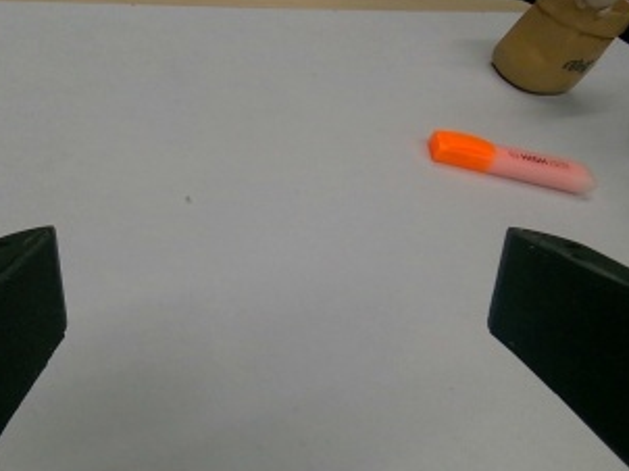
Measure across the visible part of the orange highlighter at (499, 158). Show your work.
True span ≈ 12.3 cm
Edges: (429, 142), (595, 181)
Span in the image = √((595 - 429)² + (181 - 142)²) = 171 px
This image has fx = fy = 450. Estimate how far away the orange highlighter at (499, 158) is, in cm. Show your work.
Distance = focal length · true span / span in the image = 450 · 12.3 / 171 = 32.4 cm
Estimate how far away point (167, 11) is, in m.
0.38
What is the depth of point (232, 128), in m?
0.29
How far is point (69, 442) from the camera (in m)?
0.16
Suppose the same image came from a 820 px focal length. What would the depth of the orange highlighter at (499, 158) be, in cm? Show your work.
Distance = focal length · true span / span in the image = 820 · 12.3 / 171 = 59.0 cm
